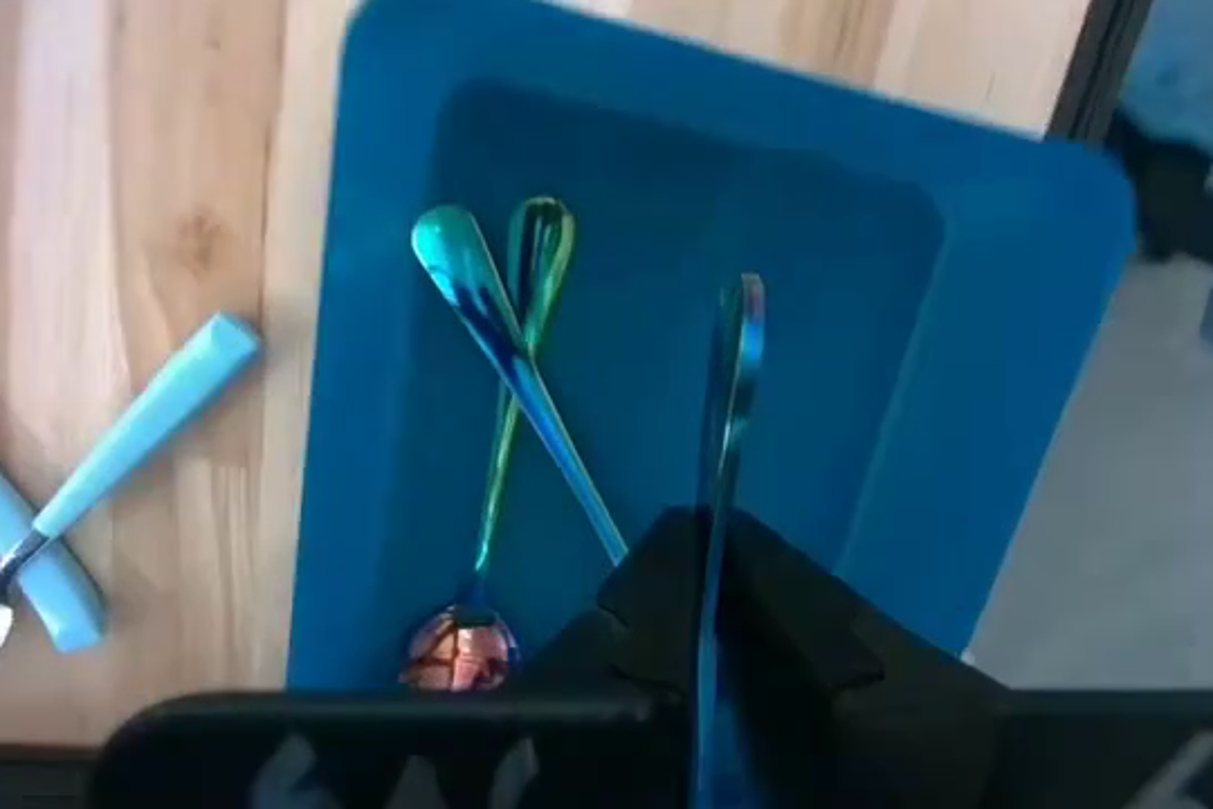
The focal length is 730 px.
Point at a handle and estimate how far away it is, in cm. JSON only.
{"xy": [221, 347], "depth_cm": 20.9}
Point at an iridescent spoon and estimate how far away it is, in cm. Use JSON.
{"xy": [450, 248], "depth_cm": 20.3}
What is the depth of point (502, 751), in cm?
3.6
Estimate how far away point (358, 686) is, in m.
0.25
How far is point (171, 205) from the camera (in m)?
0.20
